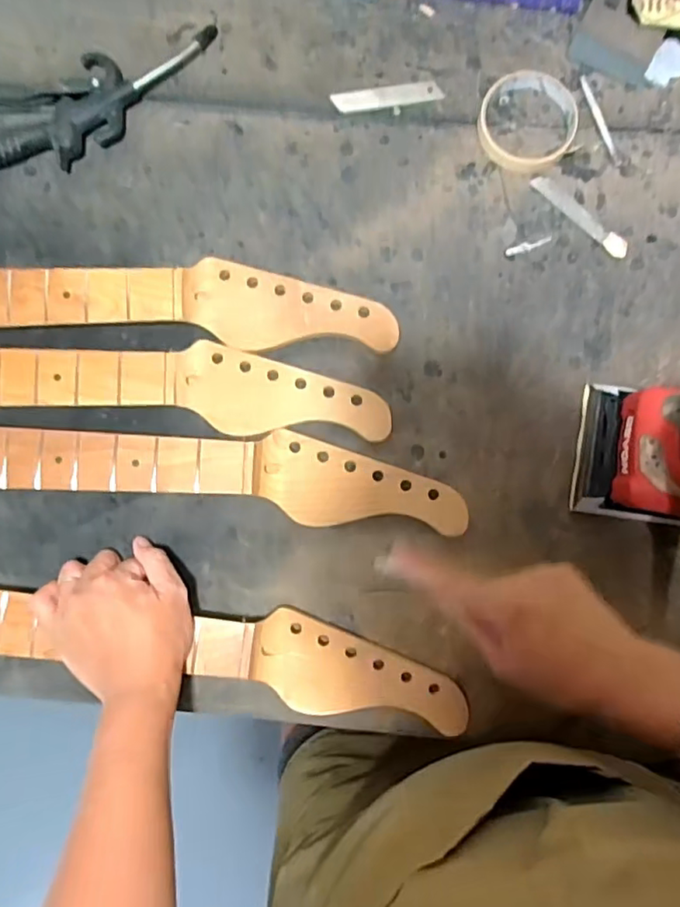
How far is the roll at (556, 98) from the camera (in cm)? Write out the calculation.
Opposite edges: (527, 69), (527, 174)
Real span ≈ 9.1 cm
Span in pixels = 174 − 69 = 105 px
Focal length ≈ 580 px
Distance from the camera = focal length × real span ÷ span in pixels = 580 × 9.1 ÷ 105 = 50.3 cm
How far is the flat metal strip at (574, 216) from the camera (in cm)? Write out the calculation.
Opposite edges: (536, 177), (626, 255)
Real span ≈ 10.5 cm
Span in pixels = √((626 − 536)² + (255 − 177)²) = 119 px
Distance from the camera = focal length × real span ÷ span in pixels = 580 × 10.5 ÷ 119 = 51.2 cm
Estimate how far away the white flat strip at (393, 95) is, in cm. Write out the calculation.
Opposite edges: (333, 106), (441, 90)
Real span ≈ 9.7 cm
Span in pixels = √((441 − 333)² + (106 − 90)²) = 109 px
Distance from the camera = focal length × real span ÷ span in pixels = 580 × 9.7 ÷ 109 = 51.6 cm
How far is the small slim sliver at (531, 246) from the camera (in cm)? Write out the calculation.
Opposite edges: (504, 254), (552, 239)
Real span ≈ 4.4 cm
Span in pixels = √((552 − 504)² + (254 − 239)²) = 50 px
Distance from the camera = focal length × real span ÷ span in pixels = 580 × 4.4 ÷ 50 = 51.0 cm
